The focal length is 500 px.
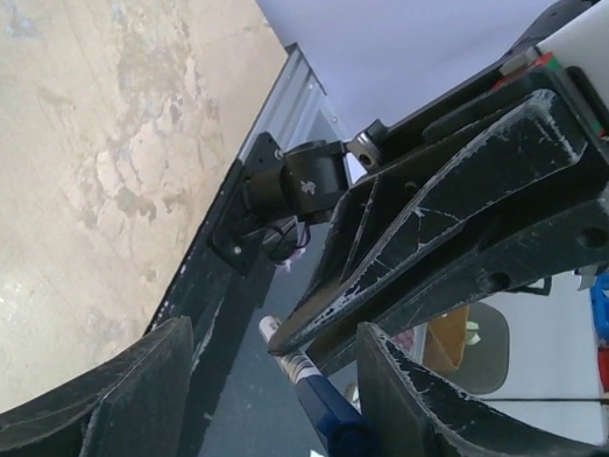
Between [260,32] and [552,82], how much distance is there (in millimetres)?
642

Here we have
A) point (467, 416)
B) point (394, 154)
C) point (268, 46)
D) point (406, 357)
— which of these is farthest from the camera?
point (268, 46)

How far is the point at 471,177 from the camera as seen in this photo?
15.5cm

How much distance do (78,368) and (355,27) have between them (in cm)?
59.6

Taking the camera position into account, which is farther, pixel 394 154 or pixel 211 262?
pixel 211 262

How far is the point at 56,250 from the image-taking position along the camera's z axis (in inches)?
16.16

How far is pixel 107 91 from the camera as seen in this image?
48.3 centimetres

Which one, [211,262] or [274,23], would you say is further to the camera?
[274,23]

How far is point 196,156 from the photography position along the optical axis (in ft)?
1.872

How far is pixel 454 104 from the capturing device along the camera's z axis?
7.13 inches

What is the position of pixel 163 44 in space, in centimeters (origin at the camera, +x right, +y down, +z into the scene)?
(-15.6, -20.2, 55.7)

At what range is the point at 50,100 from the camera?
16.95 inches

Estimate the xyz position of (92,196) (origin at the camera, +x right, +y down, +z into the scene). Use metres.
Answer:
(-0.191, -0.029, 0.448)

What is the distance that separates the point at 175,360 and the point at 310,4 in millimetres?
712

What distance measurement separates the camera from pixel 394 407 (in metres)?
0.091

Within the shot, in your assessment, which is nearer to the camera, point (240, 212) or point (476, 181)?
point (476, 181)

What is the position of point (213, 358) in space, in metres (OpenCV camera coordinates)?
(-0.096, 0.138, 0.524)

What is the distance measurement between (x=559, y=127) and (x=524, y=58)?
0.025 meters

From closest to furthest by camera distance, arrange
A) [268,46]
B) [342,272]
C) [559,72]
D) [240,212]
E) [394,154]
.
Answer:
1. [559,72]
2. [342,272]
3. [394,154]
4. [240,212]
5. [268,46]

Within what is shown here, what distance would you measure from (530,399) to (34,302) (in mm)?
2572

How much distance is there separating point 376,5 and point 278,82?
173mm

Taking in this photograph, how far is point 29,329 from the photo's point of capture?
380 millimetres

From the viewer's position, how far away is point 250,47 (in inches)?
27.56
